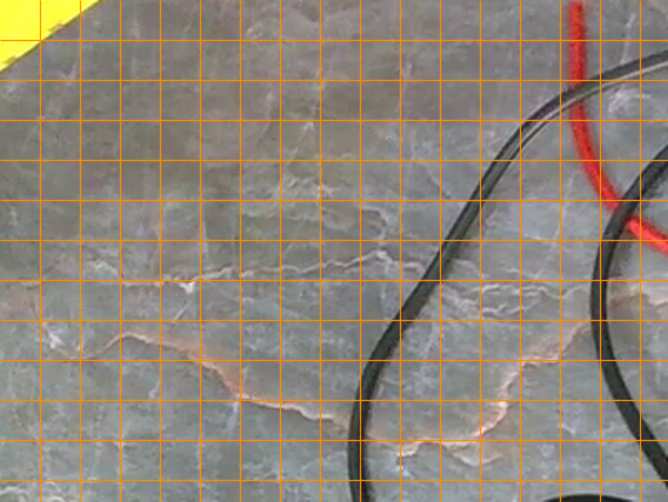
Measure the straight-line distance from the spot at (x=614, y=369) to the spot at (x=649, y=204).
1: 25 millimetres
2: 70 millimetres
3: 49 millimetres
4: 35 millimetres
4
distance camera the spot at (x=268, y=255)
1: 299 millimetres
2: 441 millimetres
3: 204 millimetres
3
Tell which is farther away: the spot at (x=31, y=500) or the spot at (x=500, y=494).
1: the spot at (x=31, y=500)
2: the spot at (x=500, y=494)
1
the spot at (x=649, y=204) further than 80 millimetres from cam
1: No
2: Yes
2
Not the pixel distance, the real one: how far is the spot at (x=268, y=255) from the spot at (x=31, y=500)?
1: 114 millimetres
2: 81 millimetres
2
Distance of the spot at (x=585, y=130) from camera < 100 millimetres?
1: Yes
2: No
2
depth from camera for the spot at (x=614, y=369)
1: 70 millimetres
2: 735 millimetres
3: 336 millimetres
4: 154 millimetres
4
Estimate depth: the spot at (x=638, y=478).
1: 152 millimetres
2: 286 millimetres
1
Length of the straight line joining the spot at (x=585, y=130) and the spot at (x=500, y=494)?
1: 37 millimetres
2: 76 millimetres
2
